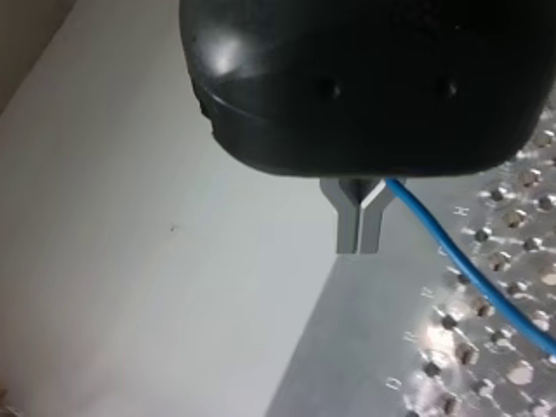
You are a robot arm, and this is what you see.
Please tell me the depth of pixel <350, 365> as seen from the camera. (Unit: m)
0.220
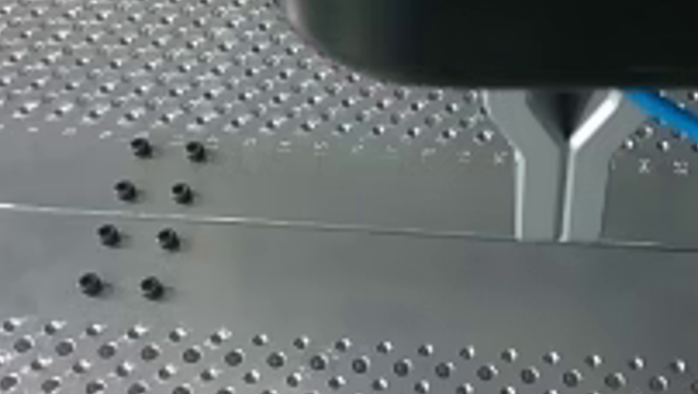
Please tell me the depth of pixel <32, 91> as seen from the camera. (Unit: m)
0.631
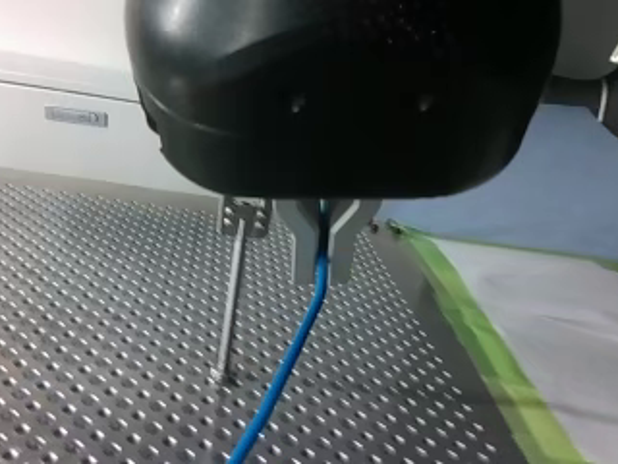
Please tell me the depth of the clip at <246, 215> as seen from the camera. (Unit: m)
0.354
